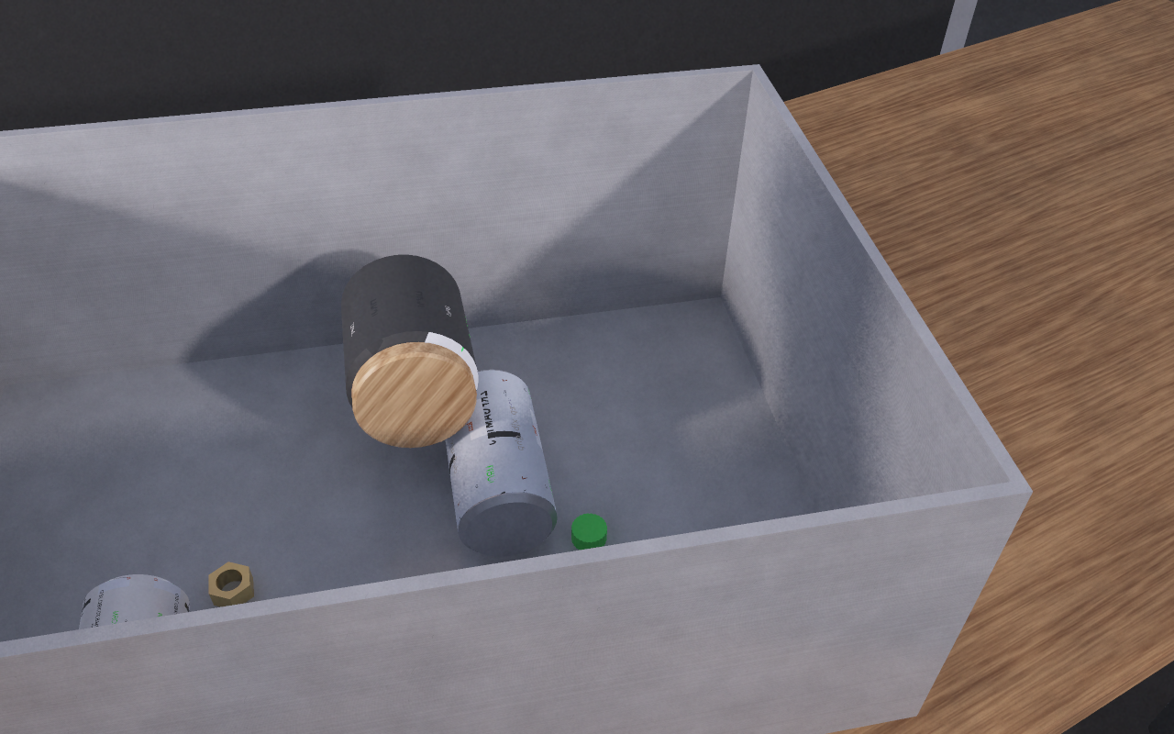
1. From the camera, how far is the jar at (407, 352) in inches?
25.3 inches
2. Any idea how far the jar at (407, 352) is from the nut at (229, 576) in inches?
7.7 inches
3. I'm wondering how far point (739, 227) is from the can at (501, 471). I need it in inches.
11.6 inches
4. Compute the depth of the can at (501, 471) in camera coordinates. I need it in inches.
26.3 inches
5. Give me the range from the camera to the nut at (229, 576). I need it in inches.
26.7 inches
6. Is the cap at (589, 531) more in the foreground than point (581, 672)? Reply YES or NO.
NO
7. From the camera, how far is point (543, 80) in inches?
53.2 inches
